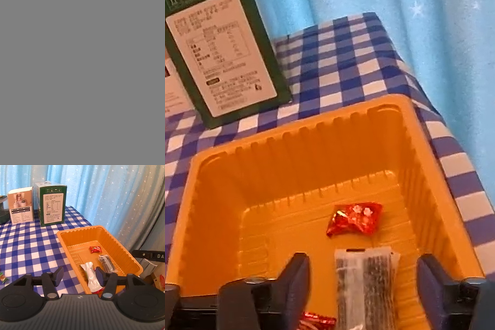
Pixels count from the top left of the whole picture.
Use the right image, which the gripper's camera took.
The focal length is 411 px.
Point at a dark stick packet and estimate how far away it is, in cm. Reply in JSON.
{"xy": [367, 293], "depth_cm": 27.6}
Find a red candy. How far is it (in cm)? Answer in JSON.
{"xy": [355, 217], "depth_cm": 33.7}
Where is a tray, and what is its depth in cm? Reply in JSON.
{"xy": [212, 192], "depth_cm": 36.6}
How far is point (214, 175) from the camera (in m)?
0.375
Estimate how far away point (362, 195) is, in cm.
37.9
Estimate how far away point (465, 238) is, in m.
0.241
